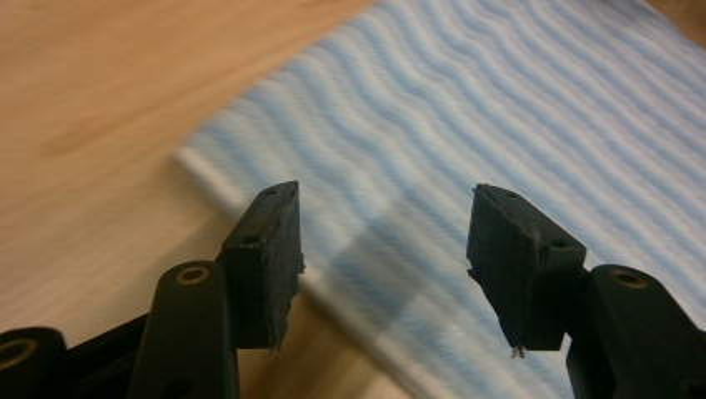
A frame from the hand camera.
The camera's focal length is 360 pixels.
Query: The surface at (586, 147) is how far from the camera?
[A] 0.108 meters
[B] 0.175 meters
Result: B
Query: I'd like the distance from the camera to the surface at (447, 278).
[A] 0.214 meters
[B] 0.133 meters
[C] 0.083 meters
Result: B
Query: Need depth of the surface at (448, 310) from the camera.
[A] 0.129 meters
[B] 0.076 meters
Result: A
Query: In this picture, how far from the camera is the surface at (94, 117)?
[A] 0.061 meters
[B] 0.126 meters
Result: B
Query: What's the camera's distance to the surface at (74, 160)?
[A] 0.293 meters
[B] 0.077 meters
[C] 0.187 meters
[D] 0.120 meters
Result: D
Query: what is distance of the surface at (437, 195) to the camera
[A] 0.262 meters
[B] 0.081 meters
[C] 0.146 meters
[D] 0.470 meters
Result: C
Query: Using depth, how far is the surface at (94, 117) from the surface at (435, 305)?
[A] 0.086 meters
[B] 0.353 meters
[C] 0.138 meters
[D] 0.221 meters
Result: C
